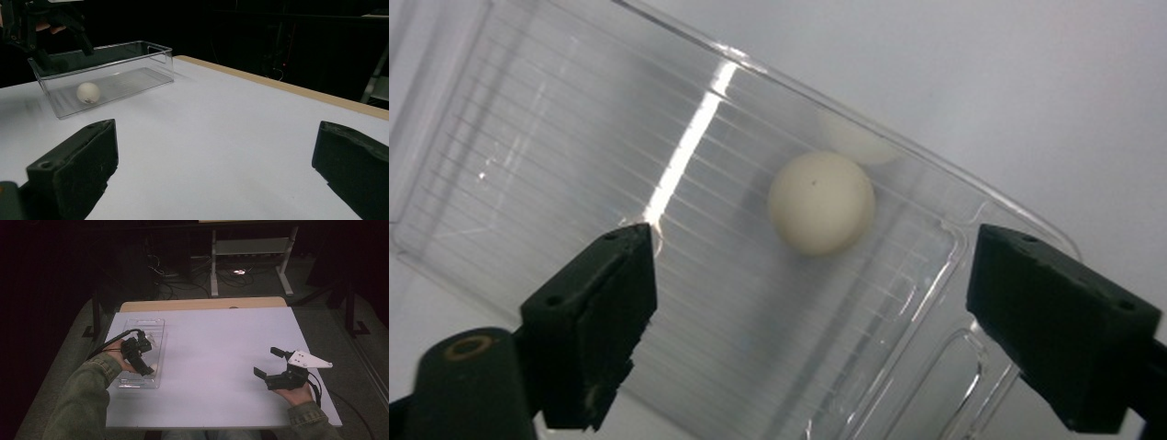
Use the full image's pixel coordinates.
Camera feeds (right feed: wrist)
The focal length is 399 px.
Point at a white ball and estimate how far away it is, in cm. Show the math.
Pixel: (820, 202)
Endpoints: (785, 167), (856, 238)
Apparent size = √((856 - 785)² + (238 - 167)²) = 100 px
Real size ≈ 3.6 cm
Depth = focal length · real size / apparent size = 399 · 3.6 / 100 = 14.4 cm
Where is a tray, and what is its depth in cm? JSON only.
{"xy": [555, 138], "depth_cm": 18.9}
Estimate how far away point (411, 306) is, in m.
0.207
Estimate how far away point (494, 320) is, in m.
0.201
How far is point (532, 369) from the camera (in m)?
0.066
